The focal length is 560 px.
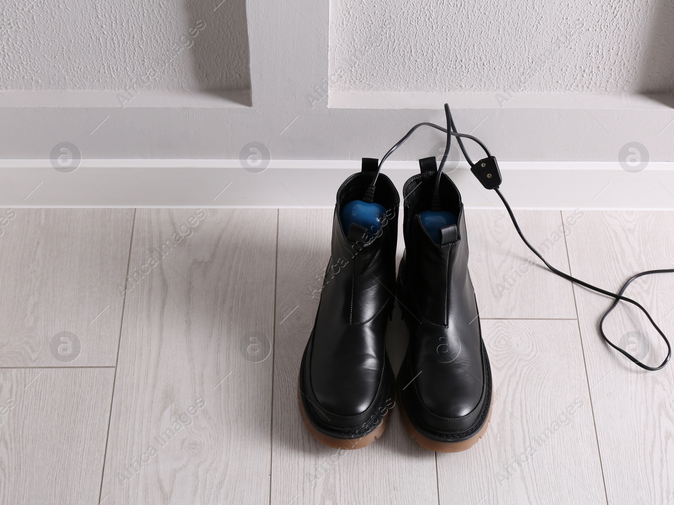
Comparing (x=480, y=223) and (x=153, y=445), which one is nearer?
(x=153, y=445)

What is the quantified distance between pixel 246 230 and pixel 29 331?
1.29ft

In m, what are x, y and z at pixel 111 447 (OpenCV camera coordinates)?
(-0.33, 0.29, 0.82)

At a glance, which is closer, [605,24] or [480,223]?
[605,24]

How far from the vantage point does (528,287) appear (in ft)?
3.17

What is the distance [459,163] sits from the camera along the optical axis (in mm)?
976

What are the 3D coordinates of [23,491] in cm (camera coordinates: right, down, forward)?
(-44, 34, 79)

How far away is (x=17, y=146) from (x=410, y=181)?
691 millimetres

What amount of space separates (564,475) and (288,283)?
20.7 inches

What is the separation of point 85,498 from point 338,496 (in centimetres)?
36

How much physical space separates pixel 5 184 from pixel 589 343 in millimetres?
1058

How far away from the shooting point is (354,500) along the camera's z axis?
2.58ft

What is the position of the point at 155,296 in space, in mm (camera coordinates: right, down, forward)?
(-311, 75, 959)

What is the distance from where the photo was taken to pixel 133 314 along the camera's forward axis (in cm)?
94

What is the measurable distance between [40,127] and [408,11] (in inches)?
24.8

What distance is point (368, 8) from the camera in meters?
0.81

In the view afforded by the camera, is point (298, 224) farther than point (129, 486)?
Yes

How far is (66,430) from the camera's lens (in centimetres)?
84

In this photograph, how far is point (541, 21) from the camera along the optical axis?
831 mm

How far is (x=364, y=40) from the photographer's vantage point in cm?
85

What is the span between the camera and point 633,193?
1027 millimetres
